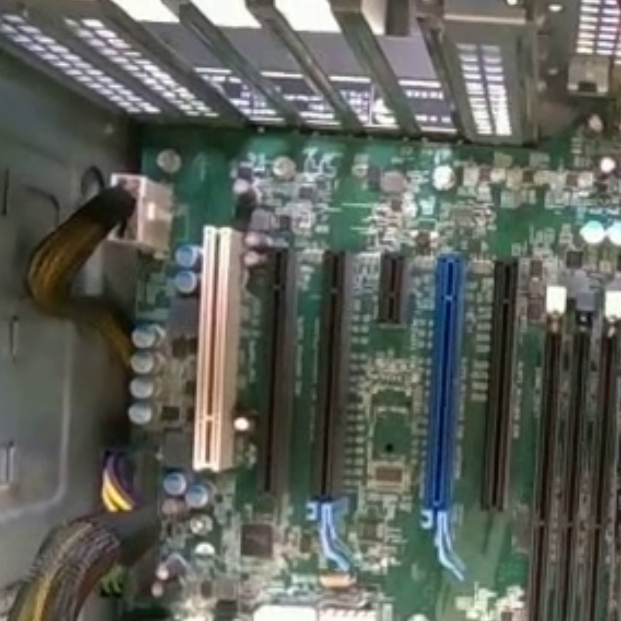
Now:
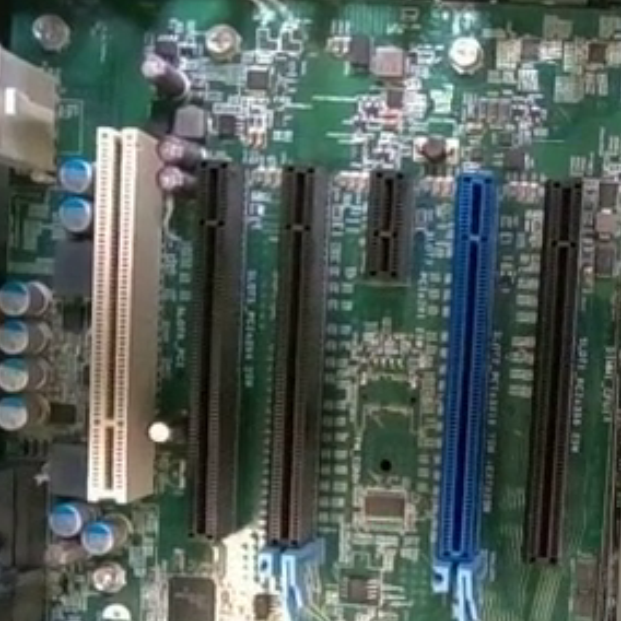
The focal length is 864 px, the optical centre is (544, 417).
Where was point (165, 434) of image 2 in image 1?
[244, 425]
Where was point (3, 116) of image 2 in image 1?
[147, 221]
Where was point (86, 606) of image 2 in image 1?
[184, 545]
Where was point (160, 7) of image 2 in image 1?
[241, 145]
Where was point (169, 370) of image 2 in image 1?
[244, 383]
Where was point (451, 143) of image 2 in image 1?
[433, 234]
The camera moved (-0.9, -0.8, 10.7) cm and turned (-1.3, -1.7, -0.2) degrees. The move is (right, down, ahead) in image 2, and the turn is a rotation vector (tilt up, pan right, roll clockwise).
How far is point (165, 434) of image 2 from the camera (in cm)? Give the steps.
Match in image 1: (244, 425)
Lens distortion: small
Without the rotation = (244, 425) rotated by (1.3, 1.7, 0.2) degrees = (272, 404)
Shift in x = 272 - 165 = 107 px
Pixels from centre = 272 - 544 = -272 px
Depth = (focal length * move right - pixels from centre * move ahead) / shift = (864 * (-0.9) - (-272) * 10.7) / 107 = (-777.6 - (-2910.4)) / 107 = 2132.8 / 107 = 19.9 cm
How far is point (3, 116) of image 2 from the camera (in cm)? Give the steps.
Match in image 1: (147, 221)
Lens distortion: too large to triangulate
Estimated depth ≈ 18.5 cm
